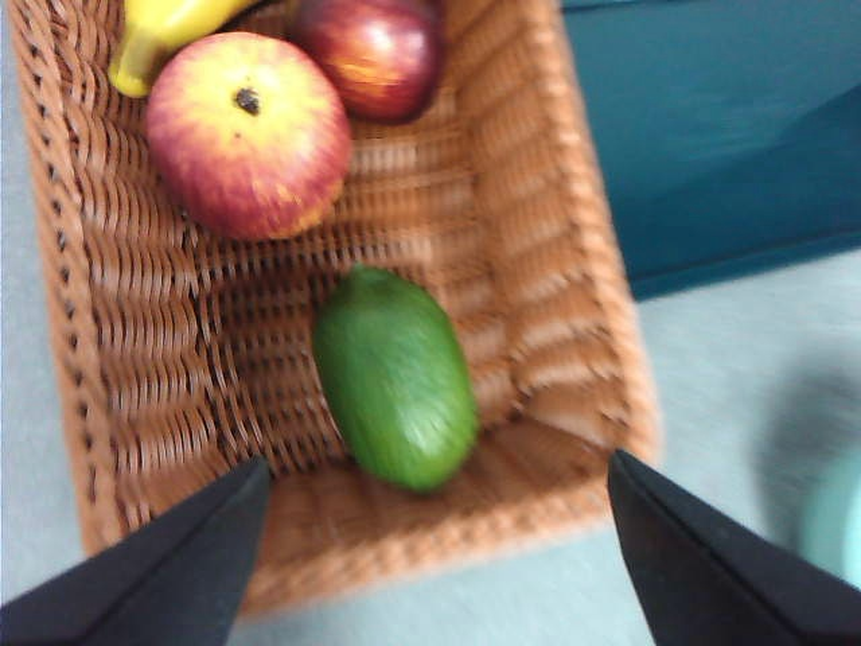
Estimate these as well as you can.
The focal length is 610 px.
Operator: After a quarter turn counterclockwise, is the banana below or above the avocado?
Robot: Below.
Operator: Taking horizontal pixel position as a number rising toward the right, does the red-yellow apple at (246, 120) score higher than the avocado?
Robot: No.
